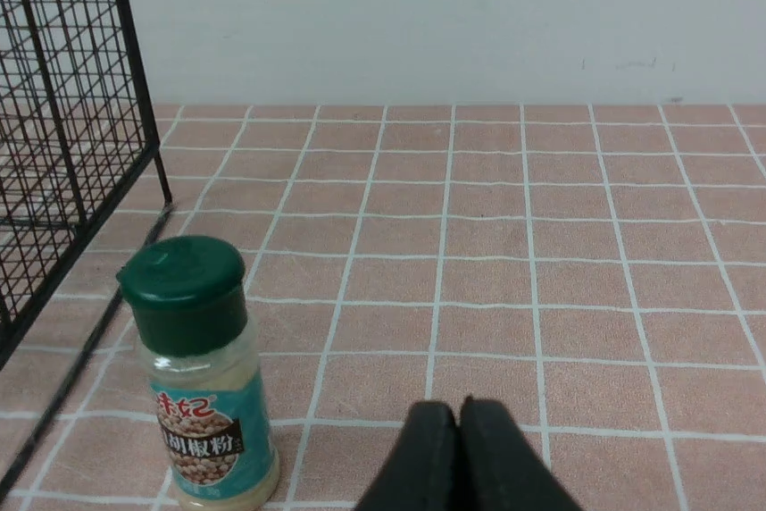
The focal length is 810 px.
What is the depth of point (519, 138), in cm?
55.6
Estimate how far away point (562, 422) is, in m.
0.334
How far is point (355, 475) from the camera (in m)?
0.313
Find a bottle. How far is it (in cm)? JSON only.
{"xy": [182, 277], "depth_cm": 25.1}
